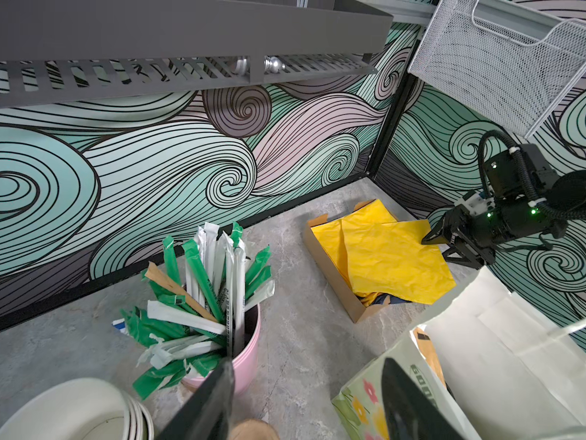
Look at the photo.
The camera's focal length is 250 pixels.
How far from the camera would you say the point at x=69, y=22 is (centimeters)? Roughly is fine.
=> 16 centimeters
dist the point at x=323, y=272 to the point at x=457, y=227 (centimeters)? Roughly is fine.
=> 26 centimeters
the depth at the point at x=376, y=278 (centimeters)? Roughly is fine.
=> 44 centimeters
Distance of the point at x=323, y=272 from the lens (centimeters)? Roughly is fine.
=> 51 centimeters
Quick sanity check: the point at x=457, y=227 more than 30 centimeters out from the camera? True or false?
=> true
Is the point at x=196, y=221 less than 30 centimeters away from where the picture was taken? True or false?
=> false
